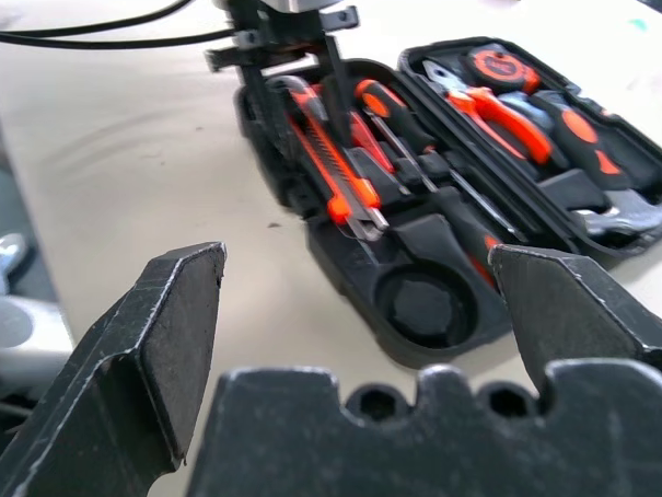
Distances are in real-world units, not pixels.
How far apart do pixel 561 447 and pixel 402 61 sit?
36.0cm

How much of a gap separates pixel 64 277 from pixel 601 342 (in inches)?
10.11

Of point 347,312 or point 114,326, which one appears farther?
point 347,312

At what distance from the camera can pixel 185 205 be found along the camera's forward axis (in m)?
0.275

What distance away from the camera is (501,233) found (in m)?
0.276

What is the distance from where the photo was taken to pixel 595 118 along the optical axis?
345 mm

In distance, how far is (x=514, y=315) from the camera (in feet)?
0.306

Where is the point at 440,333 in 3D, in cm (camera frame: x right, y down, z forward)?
(5.8, 4.5, 22.9)

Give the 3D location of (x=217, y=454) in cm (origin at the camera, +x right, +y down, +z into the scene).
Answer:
(-1.2, 2.1, 4.4)

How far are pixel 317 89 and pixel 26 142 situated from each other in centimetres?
20.8

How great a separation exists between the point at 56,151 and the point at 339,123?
0.197m

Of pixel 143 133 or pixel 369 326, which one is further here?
pixel 143 133

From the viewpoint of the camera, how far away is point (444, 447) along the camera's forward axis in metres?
0.044

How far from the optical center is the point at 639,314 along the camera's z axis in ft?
0.206

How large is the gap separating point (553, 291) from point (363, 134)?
249 mm

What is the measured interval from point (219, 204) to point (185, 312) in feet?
0.696

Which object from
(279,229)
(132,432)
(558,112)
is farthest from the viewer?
(558,112)

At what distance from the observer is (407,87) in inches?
13.40

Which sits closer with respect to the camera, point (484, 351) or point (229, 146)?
point (484, 351)

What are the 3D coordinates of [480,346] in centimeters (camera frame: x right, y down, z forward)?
(7.8, 5.1, 22.5)

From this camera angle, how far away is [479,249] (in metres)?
0.255

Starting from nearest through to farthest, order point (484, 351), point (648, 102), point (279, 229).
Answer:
point (484, 351) < point (279, 229) < point (648, 102)

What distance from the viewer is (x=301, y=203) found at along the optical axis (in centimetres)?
25.8
